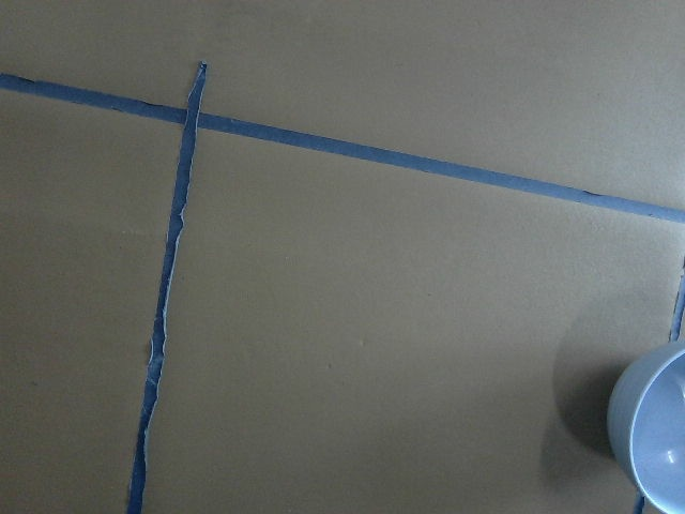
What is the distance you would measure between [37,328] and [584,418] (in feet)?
1.334

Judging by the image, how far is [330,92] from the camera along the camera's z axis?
0.347 metres

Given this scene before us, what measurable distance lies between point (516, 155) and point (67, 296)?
0.330 meters

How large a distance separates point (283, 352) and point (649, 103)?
13.45 inches

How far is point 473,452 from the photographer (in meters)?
0.382

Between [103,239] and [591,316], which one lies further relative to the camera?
[591,316]

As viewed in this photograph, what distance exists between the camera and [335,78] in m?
0.347

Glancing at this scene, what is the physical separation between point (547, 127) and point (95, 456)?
15.68 inches

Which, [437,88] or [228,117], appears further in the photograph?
[437,88]

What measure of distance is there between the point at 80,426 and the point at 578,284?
37.5 cm

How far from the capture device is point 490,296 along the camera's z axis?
1.237 feet

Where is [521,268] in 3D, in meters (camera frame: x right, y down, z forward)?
(0.136, 0.006, 0.380)

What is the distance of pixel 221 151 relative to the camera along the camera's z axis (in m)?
0.337

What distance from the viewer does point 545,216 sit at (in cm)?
38.0

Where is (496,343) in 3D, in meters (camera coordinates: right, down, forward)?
(0.117, 0.063, 0.380)

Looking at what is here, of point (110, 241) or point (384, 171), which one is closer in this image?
point (110, 241)

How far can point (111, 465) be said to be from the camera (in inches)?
13.26

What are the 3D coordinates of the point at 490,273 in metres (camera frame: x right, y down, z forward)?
(0.111, 0.010, 0.376)

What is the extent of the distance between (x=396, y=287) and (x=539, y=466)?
0.186 metres

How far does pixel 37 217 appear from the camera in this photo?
32.0 centimetres

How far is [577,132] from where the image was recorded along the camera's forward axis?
0.380 metres
